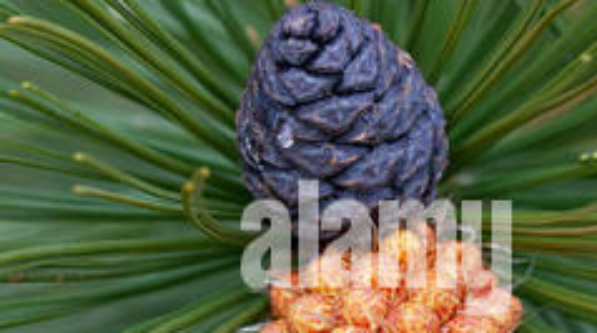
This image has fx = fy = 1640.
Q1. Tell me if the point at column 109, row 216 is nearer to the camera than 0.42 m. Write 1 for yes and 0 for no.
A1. 1

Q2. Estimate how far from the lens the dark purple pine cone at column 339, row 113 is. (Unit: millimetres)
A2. 255 mm

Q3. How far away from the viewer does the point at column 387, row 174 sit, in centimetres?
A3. 26.2 cm

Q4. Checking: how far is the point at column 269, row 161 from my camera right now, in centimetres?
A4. 26.0 cm

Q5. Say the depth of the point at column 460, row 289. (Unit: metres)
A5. 0.257 m

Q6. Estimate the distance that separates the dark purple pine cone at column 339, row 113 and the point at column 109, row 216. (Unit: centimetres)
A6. 4.8 cm

